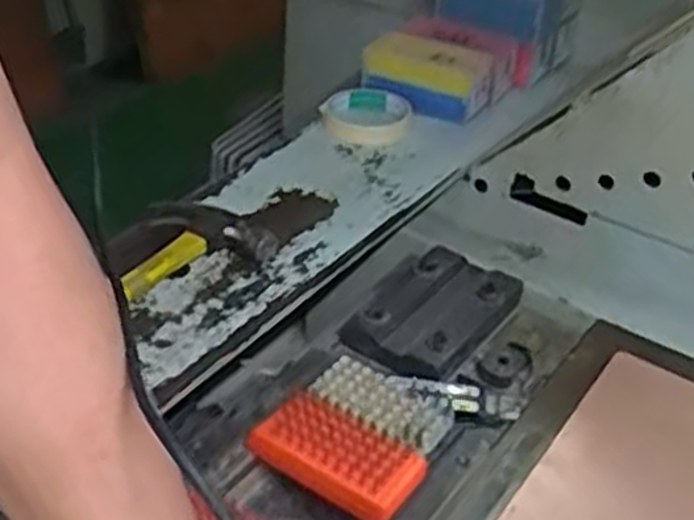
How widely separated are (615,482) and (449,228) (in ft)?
1.237

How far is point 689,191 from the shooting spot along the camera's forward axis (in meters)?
0.812

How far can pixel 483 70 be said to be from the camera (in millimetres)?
1033

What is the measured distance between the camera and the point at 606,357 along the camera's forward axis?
2.605 ft

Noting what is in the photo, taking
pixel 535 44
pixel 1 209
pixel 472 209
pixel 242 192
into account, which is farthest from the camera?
pixel 535 44

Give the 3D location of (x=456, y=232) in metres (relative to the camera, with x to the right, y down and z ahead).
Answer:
(0.107, -0.027, 0.953)

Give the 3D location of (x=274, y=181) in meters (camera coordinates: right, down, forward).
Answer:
(-0.067, -0.073, 0.886)

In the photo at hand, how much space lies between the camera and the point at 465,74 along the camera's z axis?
3.208ft

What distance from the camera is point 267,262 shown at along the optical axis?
76.5cm

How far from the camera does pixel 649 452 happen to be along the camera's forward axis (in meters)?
1.025

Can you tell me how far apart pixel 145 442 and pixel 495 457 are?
36.7cm

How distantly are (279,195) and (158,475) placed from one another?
50.4 centimetres

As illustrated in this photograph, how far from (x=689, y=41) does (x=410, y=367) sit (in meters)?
0.325

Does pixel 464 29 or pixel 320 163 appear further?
pixel 464 29

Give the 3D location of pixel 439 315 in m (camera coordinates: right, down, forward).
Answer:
(0.077, 0.046, 0.817)

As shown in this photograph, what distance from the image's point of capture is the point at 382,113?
100.0 cm

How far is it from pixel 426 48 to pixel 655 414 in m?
0.436

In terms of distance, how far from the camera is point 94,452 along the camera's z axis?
0.373 metres

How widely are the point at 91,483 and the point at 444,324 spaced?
1.548ft

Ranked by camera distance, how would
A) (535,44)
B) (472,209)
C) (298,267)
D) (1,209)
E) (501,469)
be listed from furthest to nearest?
1. (535,44)
2. (472,209)
3. (298,267)
4. (501,469)
5. (1,209)

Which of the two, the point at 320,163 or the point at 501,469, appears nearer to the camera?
the point at 501,469

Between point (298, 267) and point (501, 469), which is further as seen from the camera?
point (298, 267)

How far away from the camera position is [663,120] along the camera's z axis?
2.548 feet
